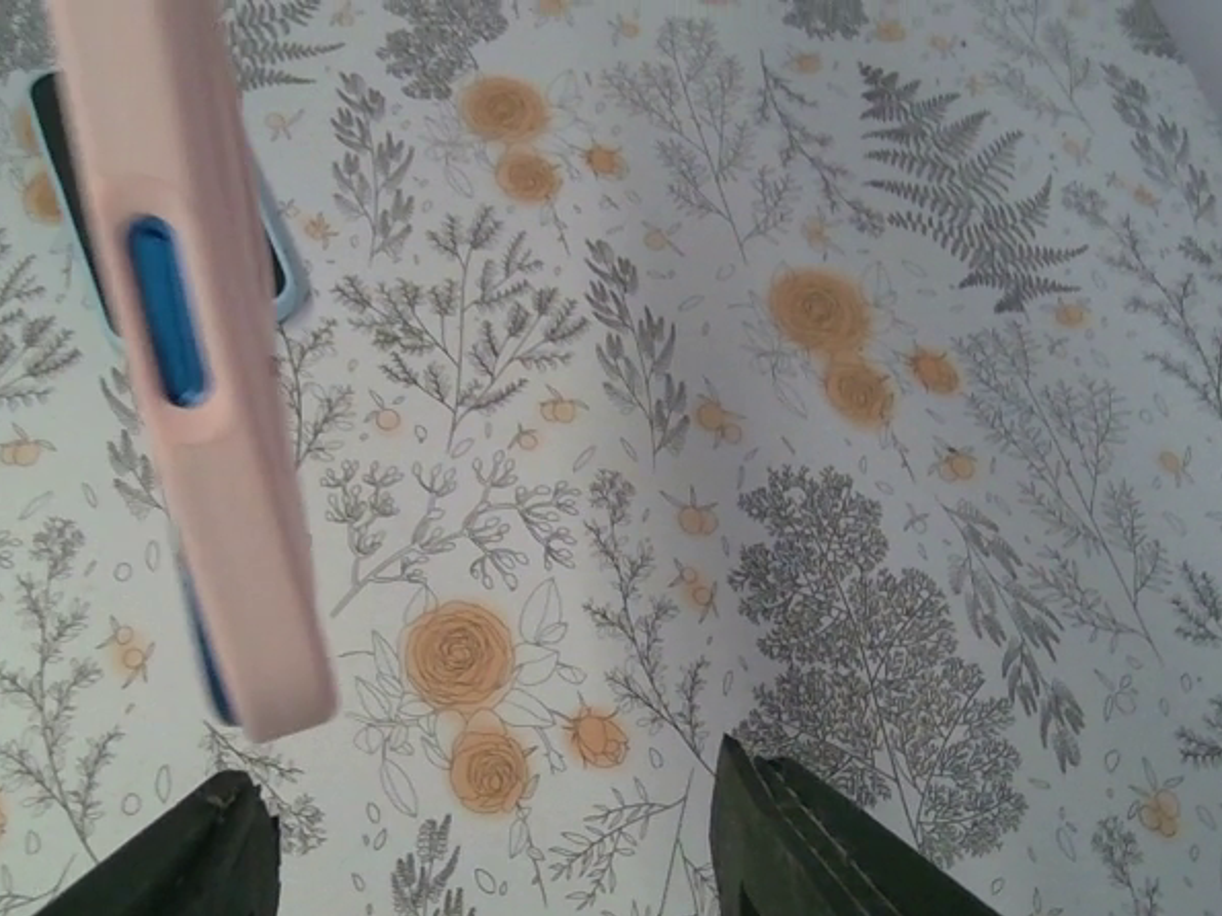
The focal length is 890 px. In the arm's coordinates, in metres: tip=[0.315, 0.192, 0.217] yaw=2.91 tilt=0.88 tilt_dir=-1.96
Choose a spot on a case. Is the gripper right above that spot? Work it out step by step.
Case: at (218, 516)
Where the gripper would land: (408, 869)
Error right in the image ≈ -0.034 m
Error up in the image ≈ 0.029 m
Image right, in the arm's axes = (cos(yaw), sin(yaw)) = (cos(2.91), sin(2.91)) = (-0.973, 0.230)
Image up, in the arm's axes = (-sin(yaw), cos(yaw)) = (-0.230, -0.973)
Move = error right * image right + error up * image up = -0.034 * (-0.973, 0.230) + 0.029 * (-0.230, -0.973) = (0.026, -0.036) m
Target = tip + move = (0.315, 0.192) + (0.026, -0.036) = (0.341, 0.156) m
Distance to move = sqrt(0.026^2 + (-0.036)^2) = 0.044 m
Lined up (within 0.02 m)? 0.044 >= 0.02, so no
